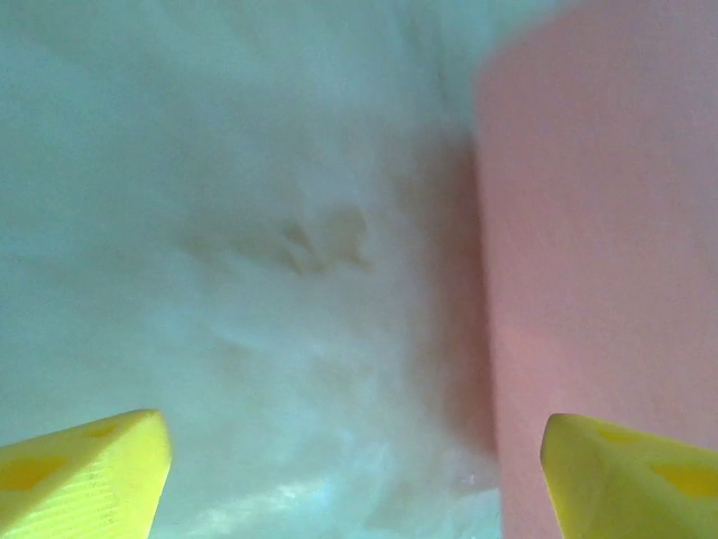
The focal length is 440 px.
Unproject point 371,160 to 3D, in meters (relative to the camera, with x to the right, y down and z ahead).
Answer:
(0.009, -0.049, 0.190)

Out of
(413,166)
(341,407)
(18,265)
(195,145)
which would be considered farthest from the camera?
(413,166)

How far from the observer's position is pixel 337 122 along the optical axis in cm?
17.9

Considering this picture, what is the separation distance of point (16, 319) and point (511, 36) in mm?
279

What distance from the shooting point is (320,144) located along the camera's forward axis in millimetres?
174

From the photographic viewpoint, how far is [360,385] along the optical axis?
181mm

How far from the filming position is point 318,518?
166mm

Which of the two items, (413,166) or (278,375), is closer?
(278,375)

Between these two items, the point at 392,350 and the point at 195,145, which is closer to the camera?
the point at 195,145

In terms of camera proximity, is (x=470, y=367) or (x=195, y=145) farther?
(x=470, y=367)

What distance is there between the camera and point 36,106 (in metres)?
0.118

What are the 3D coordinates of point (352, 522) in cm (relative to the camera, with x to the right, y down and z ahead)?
(0.0, 10.0, 17.5)

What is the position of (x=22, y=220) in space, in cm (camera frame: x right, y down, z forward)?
(-8.7, -1.4, 11.5)

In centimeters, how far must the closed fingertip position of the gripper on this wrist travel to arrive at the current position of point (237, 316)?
7.2

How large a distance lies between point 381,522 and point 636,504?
0.142 meters

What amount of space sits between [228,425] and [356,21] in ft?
0.555

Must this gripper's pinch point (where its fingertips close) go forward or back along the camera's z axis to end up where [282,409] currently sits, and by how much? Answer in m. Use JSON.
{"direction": "forward", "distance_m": 0.065}

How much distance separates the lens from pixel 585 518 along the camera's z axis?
0.258ft

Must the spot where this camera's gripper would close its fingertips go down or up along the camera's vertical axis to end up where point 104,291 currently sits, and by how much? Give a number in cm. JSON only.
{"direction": "up", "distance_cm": 2.9}

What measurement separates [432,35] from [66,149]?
0.174 meters

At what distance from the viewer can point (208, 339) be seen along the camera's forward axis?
5.66 inches

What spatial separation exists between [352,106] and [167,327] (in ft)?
0.376

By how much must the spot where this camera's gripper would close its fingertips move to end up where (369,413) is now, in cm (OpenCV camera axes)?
(0.7, 2.4, 8.9)

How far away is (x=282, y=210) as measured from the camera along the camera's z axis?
0.532 feet

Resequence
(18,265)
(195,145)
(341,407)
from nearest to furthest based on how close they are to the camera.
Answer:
1. (18,265)
2. (195,145)
3. (341,407)

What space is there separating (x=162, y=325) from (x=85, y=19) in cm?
9.2

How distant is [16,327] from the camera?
0.113 m
